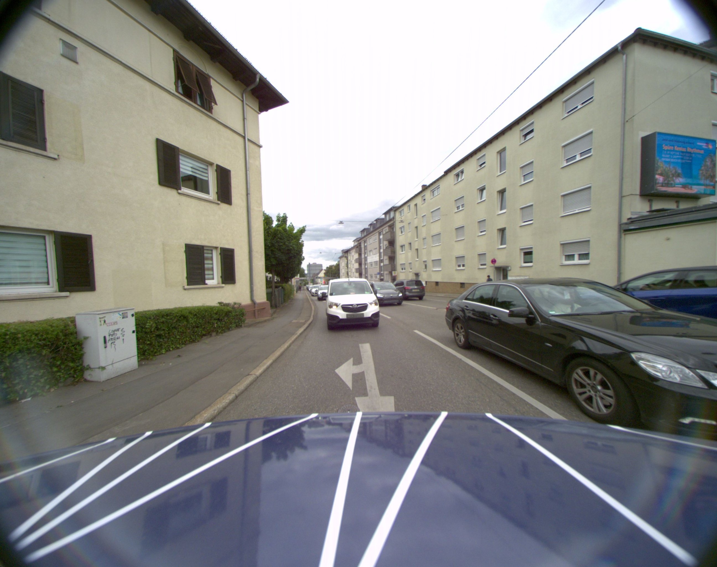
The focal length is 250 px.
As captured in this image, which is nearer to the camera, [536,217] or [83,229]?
[83,229]

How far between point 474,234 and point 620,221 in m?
11.0

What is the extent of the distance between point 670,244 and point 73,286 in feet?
66.7

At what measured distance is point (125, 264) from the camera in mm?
6437

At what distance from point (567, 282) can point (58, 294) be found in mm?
21081

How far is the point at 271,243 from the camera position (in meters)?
14.5

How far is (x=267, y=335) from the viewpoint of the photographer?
7830 millimetres

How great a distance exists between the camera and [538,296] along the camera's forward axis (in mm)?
4172

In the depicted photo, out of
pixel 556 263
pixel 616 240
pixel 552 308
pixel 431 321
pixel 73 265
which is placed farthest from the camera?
pixel 556 263

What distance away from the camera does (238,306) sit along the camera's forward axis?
9.57 meters

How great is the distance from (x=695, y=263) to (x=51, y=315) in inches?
808

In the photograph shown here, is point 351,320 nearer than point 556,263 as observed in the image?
Yes

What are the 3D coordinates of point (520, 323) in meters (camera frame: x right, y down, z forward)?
(2.36, 0.54, 3.71)

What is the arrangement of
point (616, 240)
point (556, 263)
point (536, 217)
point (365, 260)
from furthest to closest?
point (365, 260) → point (536, 217) → point (556, 263) → point (616, 240)

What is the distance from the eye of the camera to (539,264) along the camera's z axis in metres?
16.7

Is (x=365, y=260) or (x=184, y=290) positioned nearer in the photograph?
(x=184, y=290)

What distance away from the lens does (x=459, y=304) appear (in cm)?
548

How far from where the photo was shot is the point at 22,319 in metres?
4.95

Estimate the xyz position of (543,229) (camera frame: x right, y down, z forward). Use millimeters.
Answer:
(11915, -3694, 16319)

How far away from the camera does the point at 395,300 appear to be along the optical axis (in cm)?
1655

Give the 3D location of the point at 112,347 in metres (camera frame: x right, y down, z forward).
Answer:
(-3.86, 0.96, 3.92)

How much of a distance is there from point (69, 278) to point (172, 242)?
242 cm

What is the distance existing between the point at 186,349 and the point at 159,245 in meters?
3.31
